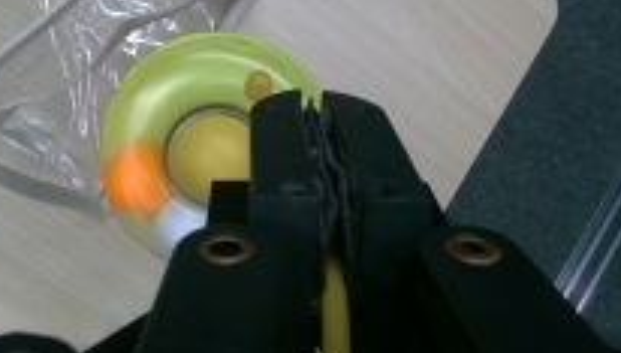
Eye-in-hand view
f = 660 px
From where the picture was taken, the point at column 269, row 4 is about 0.483 meters away.
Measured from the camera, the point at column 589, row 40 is 1.357 meters away.
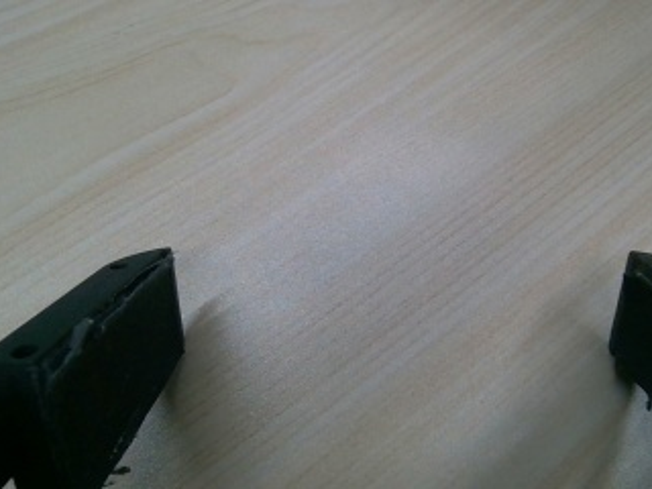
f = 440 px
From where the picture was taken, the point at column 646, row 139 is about 0.121 meters away.
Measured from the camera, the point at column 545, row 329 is 0.100 meters away.
